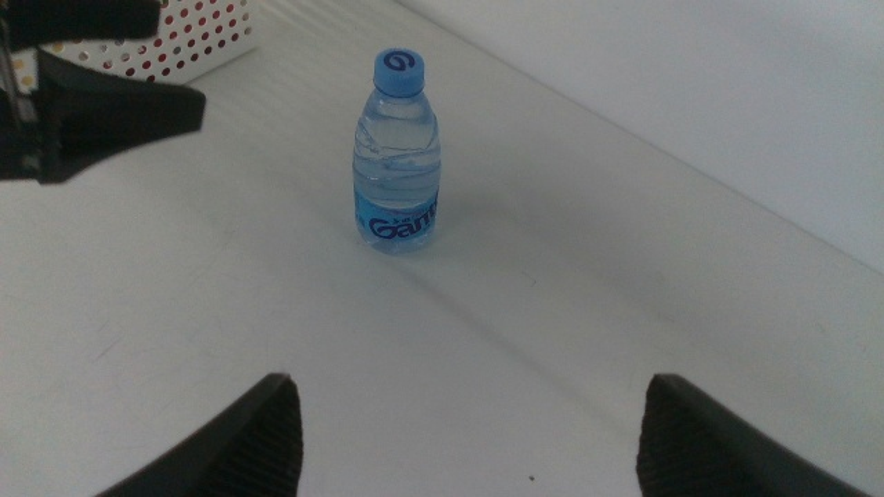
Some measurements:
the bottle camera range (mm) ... 422
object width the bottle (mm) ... 60
